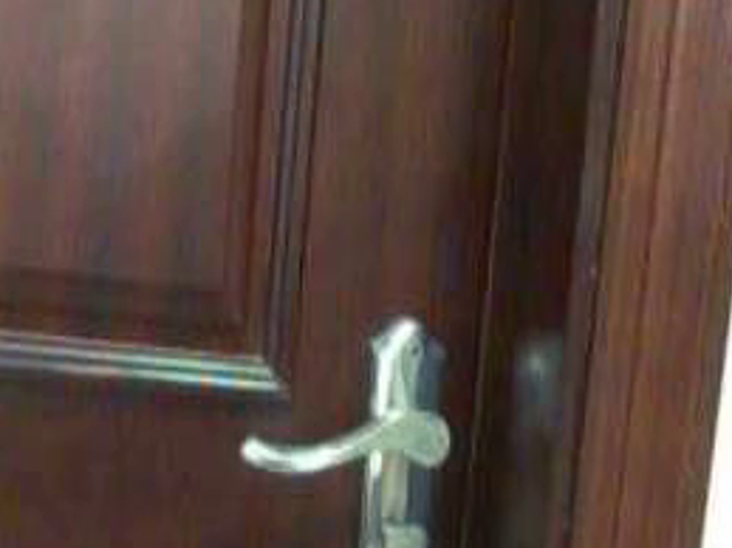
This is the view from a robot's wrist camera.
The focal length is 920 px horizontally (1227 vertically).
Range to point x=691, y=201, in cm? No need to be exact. 47 cm
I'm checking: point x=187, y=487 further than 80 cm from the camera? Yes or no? no
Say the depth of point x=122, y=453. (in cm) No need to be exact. 50 cm
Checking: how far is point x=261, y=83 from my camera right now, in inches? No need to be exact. 21 in
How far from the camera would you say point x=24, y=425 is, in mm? 484 mm
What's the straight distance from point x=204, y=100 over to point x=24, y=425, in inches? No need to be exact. 7 in
